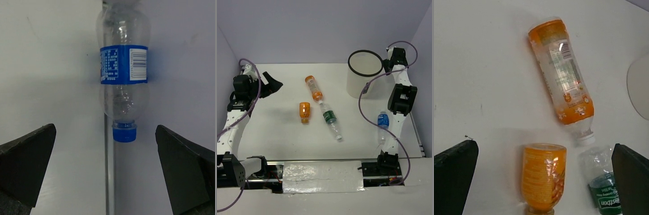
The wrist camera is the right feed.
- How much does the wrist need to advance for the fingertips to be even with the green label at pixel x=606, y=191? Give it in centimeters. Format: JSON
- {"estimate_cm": 9.6}
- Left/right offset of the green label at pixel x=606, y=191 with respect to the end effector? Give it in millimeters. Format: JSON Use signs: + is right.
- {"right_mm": 96}
